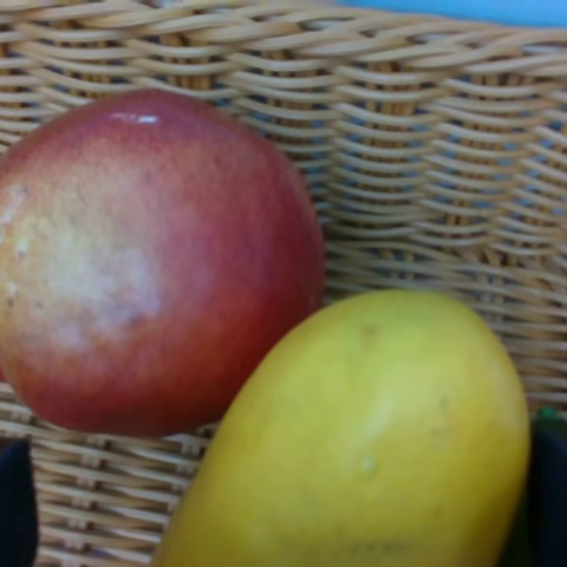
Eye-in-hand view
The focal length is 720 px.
Toward the yellow mango at column 365, row 437, the red pomegranate at column 135, row 260 must move in the image in this vertical direction: down.
For the red pomegranate at column 135, row 260 to line up with the gripper, a person would need to move it in this view to the right.
Moving the red pomegranate at column 135, row 260 over to the yellow mango at column 365, row 437 requires a horizontal shift in the frame to the right.
